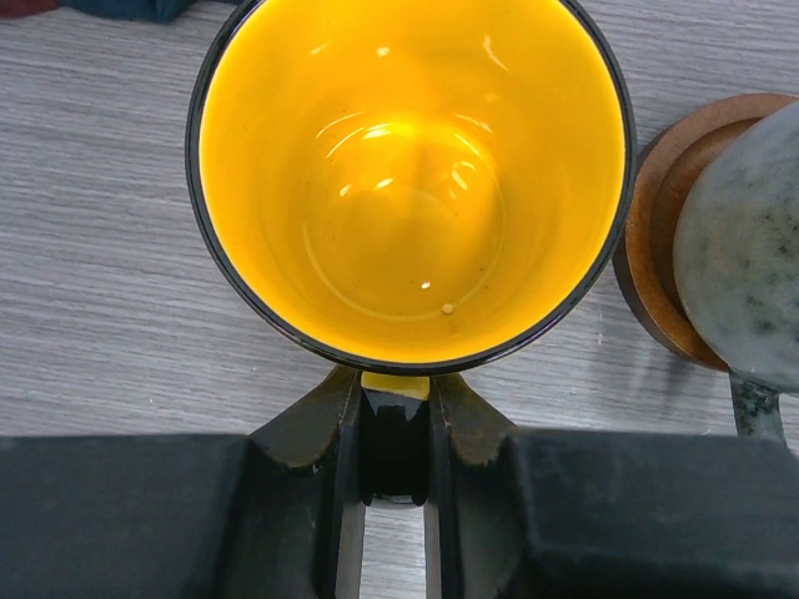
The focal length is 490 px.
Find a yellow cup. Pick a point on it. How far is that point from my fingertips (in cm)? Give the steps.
Where the fingertips would meet: at (392, 357), depth ≈ 14.9 cm
Yellow cup: at (408, 167), depth ≈ 15.0 cm
Ahead = object depth − fingertip depth = 15.0 − 14.9 = 0.1 cm
Right of the fingertips ≈ 0.5 cm
Down from the fingertips ≈ -5.8 cm
Distance = √(ahead² + right² + down²) = √(0.1² + 0.5² + (-5.8)²) = 5.8 cm
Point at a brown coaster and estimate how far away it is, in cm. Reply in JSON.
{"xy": [672, 161], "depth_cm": 18.5}
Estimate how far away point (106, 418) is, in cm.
19.1
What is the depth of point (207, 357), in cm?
19.2
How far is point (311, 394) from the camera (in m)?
0.102
